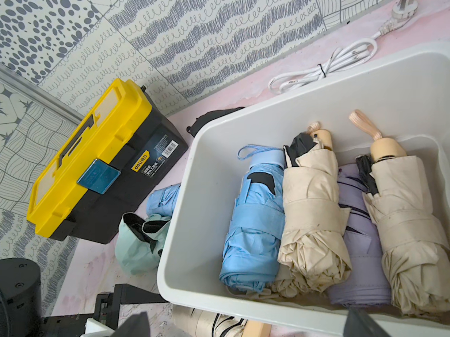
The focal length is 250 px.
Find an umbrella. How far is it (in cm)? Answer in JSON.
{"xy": [426, 290], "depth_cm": 19.8}
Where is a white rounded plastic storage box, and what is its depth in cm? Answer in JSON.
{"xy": [416, 91], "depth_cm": 23.0}
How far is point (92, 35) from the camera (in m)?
0.590
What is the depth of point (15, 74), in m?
0.710
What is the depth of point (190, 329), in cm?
34.1
